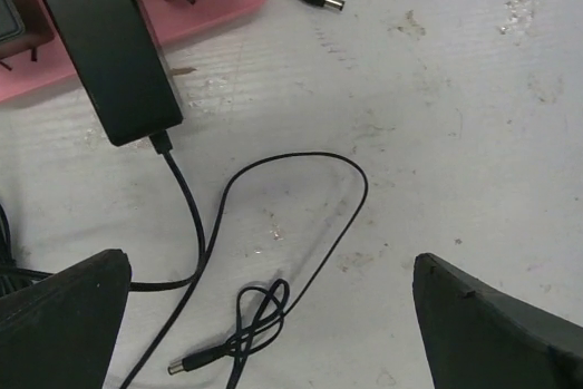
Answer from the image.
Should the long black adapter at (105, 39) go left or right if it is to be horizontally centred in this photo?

Right

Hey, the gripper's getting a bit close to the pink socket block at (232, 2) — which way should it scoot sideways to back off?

Right

